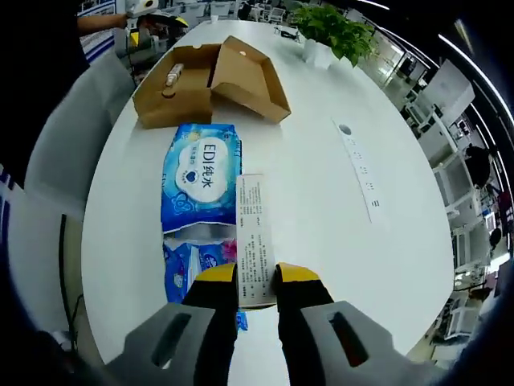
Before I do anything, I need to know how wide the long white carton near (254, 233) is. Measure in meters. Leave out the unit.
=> 0.026
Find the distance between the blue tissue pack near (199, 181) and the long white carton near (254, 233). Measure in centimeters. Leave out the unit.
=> 13.1
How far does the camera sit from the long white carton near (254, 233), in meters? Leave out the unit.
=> 0.126
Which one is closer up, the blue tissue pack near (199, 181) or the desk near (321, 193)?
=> blue tissue pack
